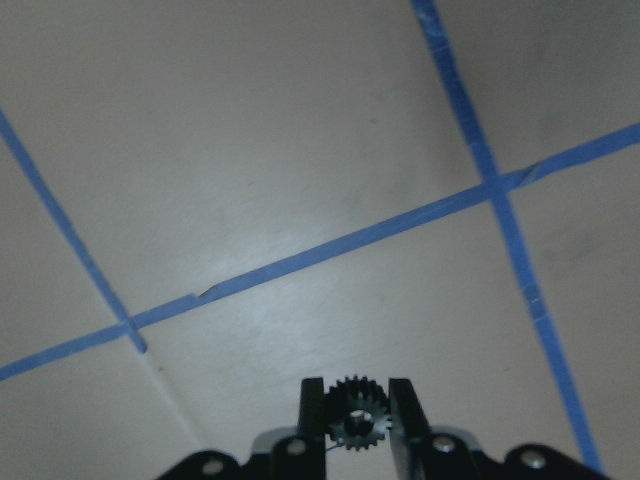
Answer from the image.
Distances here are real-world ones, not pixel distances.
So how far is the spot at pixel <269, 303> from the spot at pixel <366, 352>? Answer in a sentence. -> The segment joining the spot at pixel <269, 303> and the spot at pixel <366, 352> has a length of 6.9 cm.
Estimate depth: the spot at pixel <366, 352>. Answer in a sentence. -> Measured from the camera, the spot at pixel <366, 352> is 29.5 cm away.
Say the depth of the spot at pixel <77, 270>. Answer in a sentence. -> The spot at pixel <77, 270> lies at roughly 30.1 cm from the camera.
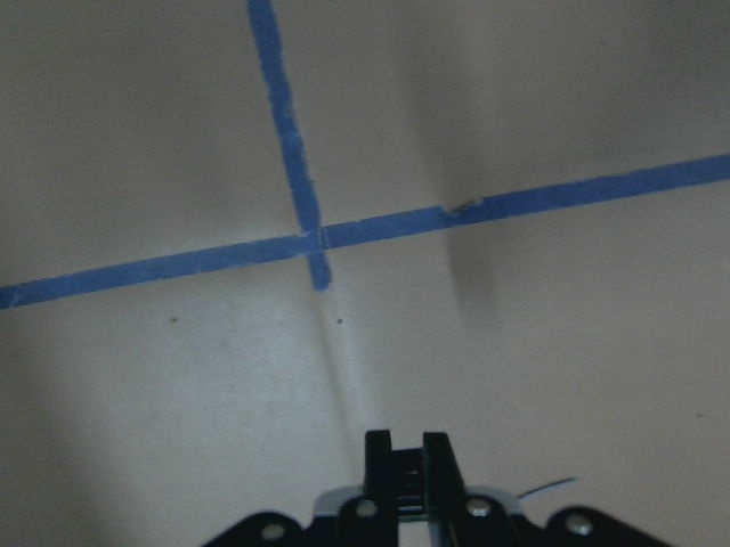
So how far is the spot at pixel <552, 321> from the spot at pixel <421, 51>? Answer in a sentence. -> The segment joining the spot at pixel <552, 321> and the spot at pixel <421, 51> has a length of 12.4 cm.
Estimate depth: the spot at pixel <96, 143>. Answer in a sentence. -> Measured from the camera, the spot at pixel <96, 143> is 21.7 cm away.
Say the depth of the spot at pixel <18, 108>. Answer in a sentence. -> The spot at pixel <18, 108> lies at roughly 21.5 cm from the camera.
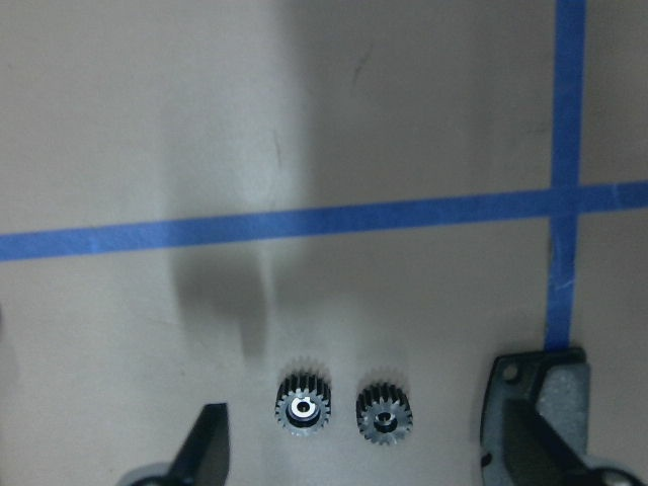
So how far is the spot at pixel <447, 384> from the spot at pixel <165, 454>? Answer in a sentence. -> The segment joining the spot at pixel <447, 384> and the spot at pixel <165, 454> has a length of 11.9 cm.
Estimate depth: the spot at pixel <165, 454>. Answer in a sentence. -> Measured from the camera, the spot at pixel <165, 454> is 19.4 cm away.
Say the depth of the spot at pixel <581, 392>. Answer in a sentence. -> The spot at pixel <581, 392> lies at roughly 18.0 cm from the camera.
